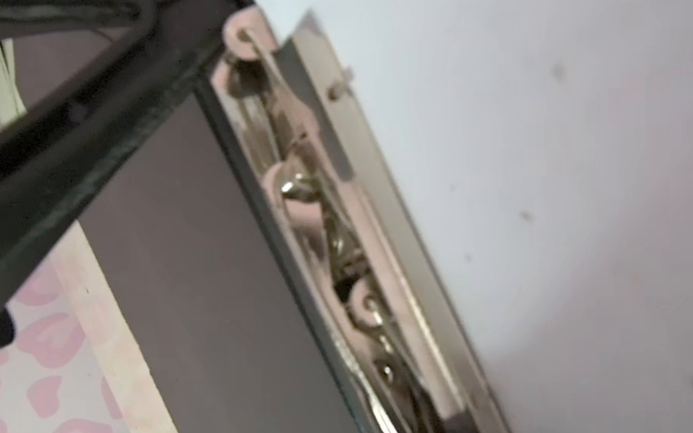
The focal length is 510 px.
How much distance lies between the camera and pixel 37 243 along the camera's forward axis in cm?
10.1

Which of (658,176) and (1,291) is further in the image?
(1,291)

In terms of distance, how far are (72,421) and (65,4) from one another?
0.61 meters

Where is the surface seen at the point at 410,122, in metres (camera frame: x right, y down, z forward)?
(0.009, -0.012, 0.070)

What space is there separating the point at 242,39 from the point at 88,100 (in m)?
0.03

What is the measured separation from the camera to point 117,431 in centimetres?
62.8

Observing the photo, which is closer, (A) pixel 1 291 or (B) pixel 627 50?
(B) pixel 627 50

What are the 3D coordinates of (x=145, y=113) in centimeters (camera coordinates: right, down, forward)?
(-3.6, -1.8, 10.0)

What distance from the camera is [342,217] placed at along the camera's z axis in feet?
0.31

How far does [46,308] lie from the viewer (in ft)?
2.00

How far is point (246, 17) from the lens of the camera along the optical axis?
95mm

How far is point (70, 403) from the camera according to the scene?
61.0 cm

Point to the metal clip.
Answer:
[327, 209]

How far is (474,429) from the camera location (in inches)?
3.46

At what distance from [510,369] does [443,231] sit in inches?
0.89

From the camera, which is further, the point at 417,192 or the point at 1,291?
the point at 1,291

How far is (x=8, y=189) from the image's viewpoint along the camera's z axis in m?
0.09
